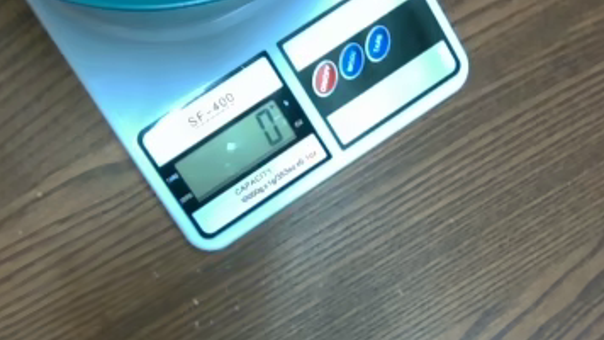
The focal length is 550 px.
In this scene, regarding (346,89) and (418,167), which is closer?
(346,89)

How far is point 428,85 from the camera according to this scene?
0.259m

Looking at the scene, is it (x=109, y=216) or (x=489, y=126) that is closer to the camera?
(x=109, y=216)

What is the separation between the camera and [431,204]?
272mm

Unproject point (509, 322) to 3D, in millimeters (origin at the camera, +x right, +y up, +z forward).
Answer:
(102, -75, 275)

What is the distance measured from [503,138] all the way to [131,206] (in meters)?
0.183

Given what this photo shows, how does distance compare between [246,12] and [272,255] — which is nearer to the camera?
[246,12]

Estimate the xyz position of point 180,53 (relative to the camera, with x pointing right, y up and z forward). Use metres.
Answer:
(-0.052, 0.050, 0.237)

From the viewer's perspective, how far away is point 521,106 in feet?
0.922

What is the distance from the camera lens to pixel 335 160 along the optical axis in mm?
252

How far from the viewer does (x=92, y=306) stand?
0.249 metres

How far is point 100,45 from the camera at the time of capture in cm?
23.2

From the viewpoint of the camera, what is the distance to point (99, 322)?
24.9 centimetres

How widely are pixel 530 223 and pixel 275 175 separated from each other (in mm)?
130

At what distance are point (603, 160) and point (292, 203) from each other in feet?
0.518

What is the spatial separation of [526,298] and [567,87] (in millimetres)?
107

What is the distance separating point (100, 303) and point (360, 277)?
124mm

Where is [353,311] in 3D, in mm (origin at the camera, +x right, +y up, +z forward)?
(25, -68, 265)

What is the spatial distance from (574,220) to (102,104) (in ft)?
0.762

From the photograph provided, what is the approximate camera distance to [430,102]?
26.0cm

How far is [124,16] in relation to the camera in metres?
0.233
